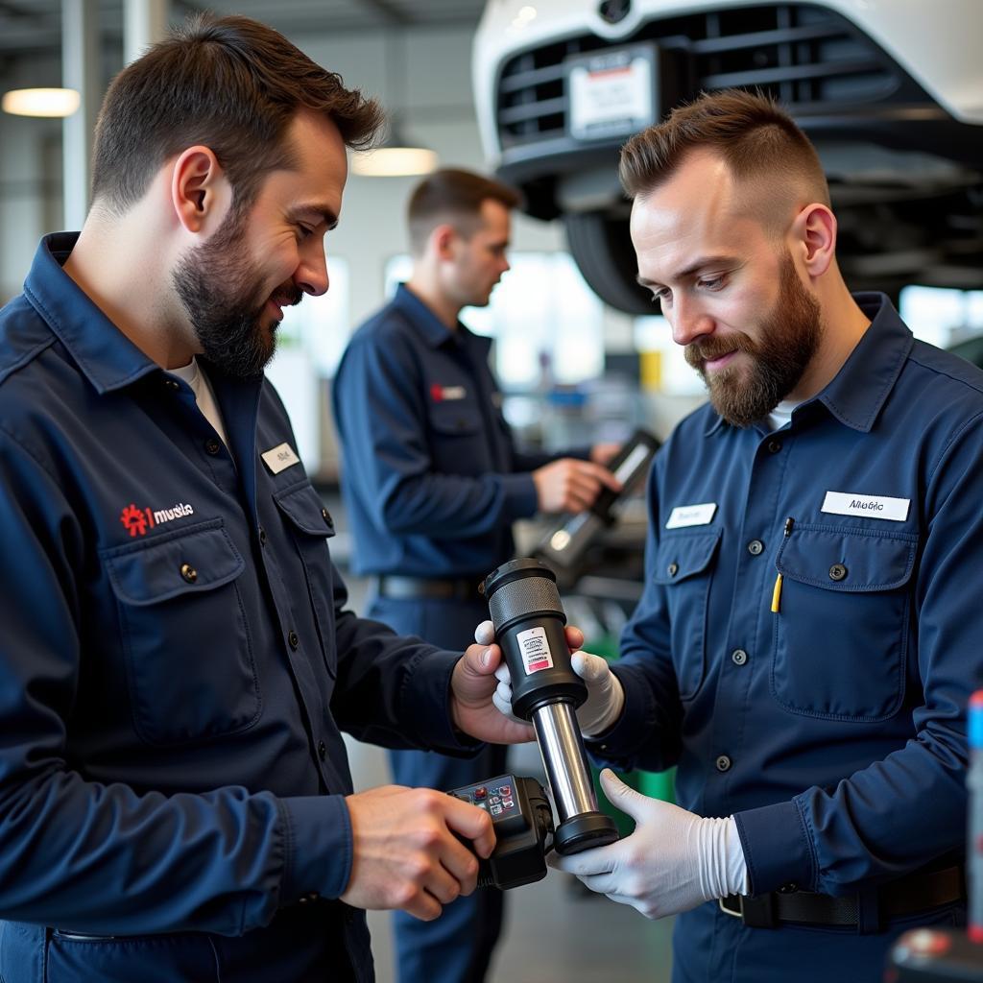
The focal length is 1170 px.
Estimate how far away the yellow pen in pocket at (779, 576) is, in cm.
148.4
